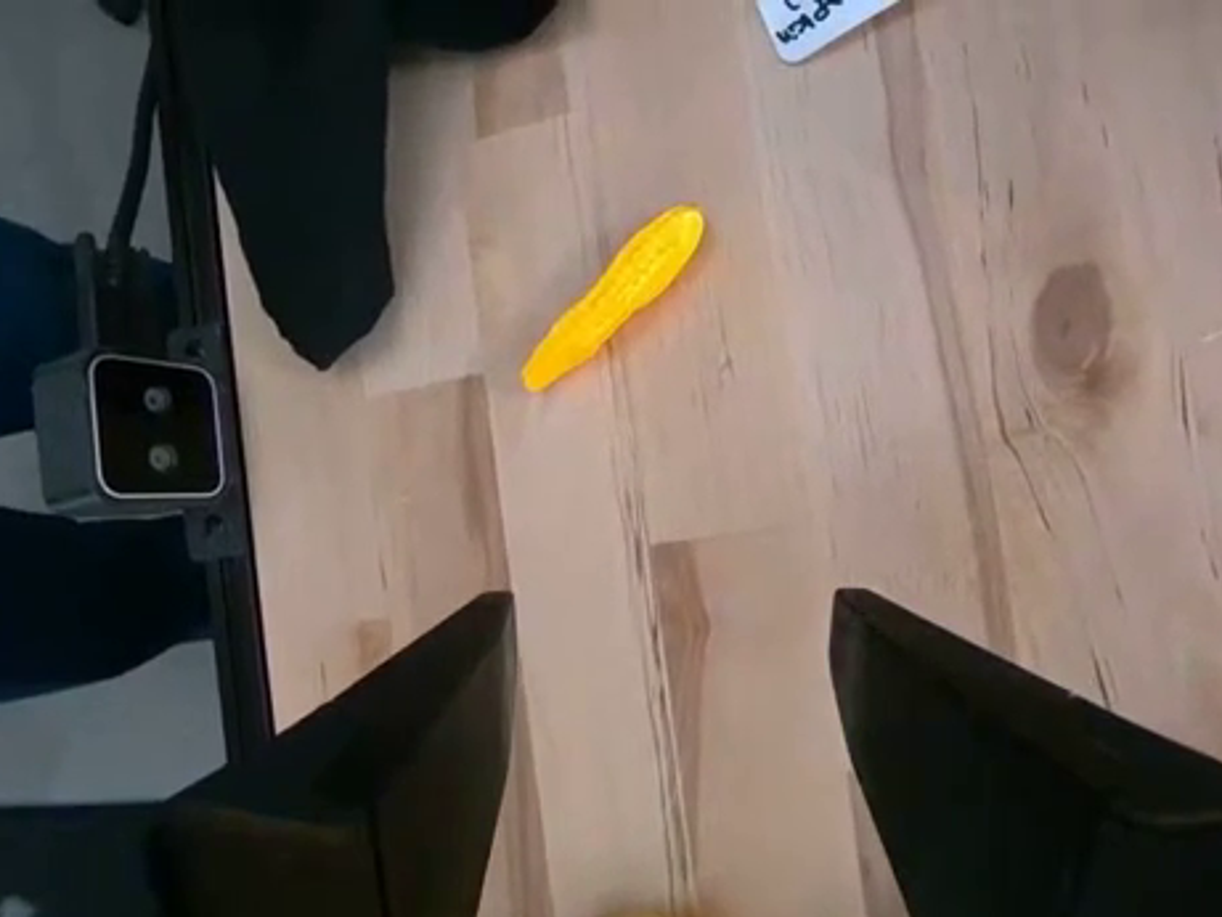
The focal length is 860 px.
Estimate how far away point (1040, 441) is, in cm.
20.2
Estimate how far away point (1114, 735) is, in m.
0.067
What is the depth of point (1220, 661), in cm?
18.8
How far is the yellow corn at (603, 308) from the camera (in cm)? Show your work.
Actual span: about 6.6 cm
Opposite edges: (526, 386), (699, 213)
Apparent span = sqrt((699 - 526)^2 + (386 - 213)^2) = 245 px
Depth = focal length * actual span / apparent span = 860 * 6.6 / 245 = 23.2 cm
